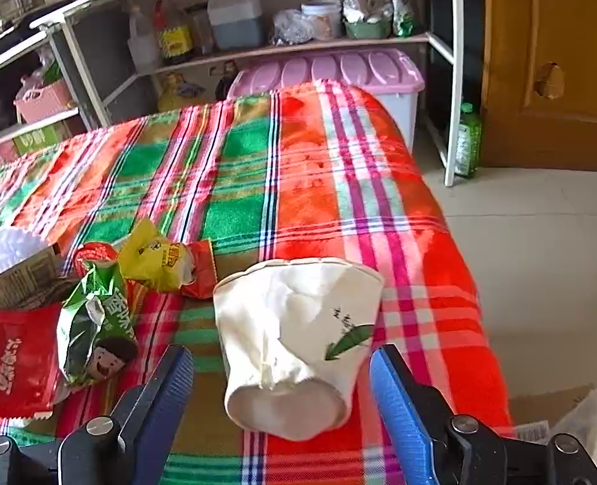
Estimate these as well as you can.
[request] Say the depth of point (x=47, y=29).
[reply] ~70.3 cm
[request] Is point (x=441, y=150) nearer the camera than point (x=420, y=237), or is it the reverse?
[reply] point (x=420, y=237)
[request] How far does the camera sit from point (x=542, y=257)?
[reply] ~82.7 cm
